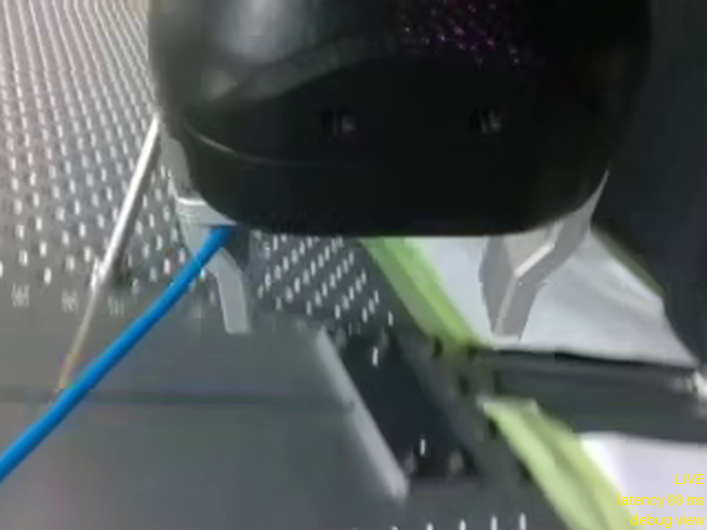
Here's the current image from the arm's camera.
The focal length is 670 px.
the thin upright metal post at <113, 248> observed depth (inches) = 12
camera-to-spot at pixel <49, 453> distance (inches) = 9
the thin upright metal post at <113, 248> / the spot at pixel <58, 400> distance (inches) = 4
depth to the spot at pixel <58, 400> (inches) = 9
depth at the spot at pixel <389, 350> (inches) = 15
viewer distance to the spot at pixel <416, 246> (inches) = 21
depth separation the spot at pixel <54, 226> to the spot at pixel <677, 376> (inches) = 10
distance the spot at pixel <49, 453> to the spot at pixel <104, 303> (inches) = 3
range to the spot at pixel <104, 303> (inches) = 12
